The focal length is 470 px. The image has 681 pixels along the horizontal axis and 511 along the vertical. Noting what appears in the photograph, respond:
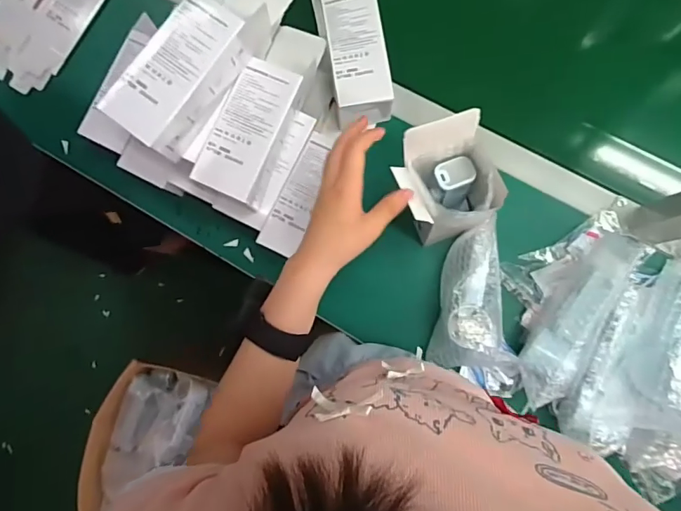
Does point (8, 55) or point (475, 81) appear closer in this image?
point (8, 55)

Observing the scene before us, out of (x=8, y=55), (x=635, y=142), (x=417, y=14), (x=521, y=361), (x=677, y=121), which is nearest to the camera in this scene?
(x=521, y=361)

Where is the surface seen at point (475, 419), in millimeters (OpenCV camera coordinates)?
(84, 102, 293)

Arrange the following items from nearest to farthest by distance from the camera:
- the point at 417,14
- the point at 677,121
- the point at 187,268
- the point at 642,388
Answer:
the point at 642,388 < the point at 677,121 < the point at 417,14 < the point at 187,268

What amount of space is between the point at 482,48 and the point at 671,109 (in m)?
0.412

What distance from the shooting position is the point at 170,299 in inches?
59.61

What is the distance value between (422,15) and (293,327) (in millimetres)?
950

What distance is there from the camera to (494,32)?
1.053 m

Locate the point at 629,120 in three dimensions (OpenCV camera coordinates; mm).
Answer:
(594, -278, 968)

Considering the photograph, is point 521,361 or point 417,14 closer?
point 521,361

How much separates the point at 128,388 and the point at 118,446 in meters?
0.152

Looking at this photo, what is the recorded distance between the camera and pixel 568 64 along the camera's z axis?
99.8 centimetres

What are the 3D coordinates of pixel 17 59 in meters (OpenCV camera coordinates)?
(-0.506, -0.307, 0.737)

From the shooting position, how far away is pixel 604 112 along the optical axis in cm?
100.0

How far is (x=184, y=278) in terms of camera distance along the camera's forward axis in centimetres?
149.9

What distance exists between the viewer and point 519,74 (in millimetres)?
1075

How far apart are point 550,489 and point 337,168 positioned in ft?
0.929

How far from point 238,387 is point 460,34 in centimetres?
99.2

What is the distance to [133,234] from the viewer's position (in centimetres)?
146.0

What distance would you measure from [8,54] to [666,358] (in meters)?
0.988

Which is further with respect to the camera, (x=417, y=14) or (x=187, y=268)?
(x=187, y=268)

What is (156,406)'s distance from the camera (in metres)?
1.126

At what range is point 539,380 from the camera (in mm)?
538
